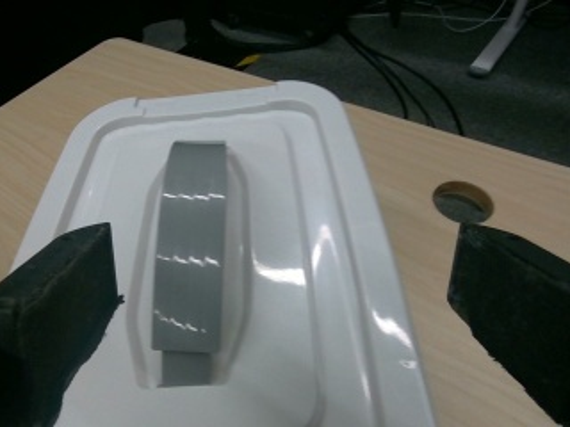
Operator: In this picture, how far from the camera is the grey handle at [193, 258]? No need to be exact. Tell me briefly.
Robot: The grey handle at [193, 258] sits about 0.15m away.
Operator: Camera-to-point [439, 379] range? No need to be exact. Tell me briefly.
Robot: The camera is 0.26m from point [439, 379].
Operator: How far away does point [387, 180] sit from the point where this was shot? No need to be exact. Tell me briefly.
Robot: It's roughly 0.37m from the lens.
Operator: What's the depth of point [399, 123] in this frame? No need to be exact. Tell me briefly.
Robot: It's about 0.43m away.
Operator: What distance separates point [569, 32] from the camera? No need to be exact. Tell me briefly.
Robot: Estimated at 1.73m.
